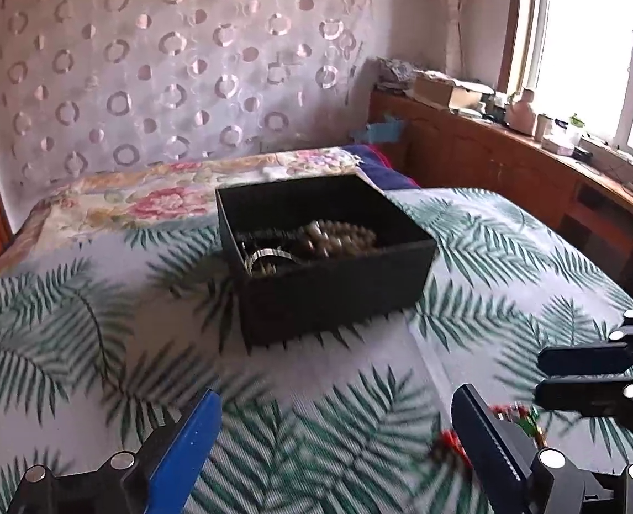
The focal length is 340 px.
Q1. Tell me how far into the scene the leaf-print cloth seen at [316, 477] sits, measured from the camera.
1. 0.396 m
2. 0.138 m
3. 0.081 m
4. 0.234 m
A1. 2

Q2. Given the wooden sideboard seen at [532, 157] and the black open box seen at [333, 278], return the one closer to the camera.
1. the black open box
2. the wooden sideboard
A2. 1

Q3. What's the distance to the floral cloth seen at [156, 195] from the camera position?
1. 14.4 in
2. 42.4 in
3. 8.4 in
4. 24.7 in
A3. 2

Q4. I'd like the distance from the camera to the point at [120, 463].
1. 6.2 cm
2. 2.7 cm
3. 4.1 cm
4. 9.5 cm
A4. 1

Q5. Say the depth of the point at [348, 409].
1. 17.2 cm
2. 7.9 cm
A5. 1

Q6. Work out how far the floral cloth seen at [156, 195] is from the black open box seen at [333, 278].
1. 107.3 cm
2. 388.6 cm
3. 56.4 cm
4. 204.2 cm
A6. 1

